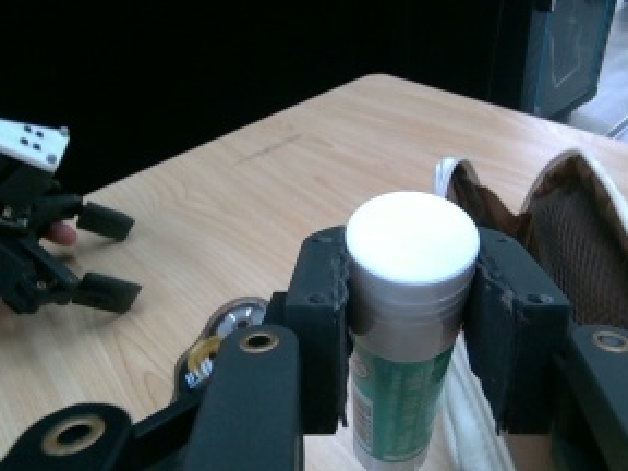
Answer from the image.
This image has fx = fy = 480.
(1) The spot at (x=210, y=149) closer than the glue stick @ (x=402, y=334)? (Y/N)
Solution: N
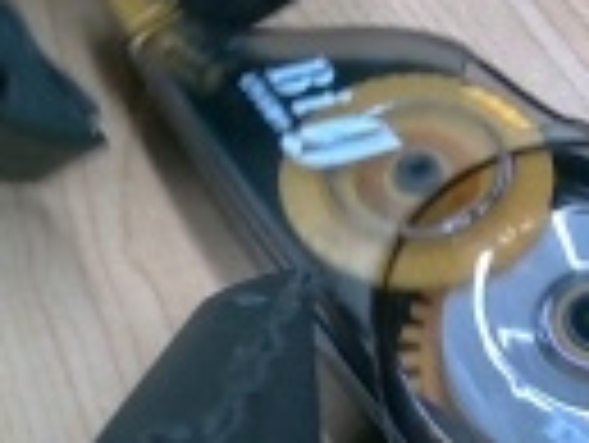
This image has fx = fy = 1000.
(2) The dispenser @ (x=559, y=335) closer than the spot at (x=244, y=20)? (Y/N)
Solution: Y
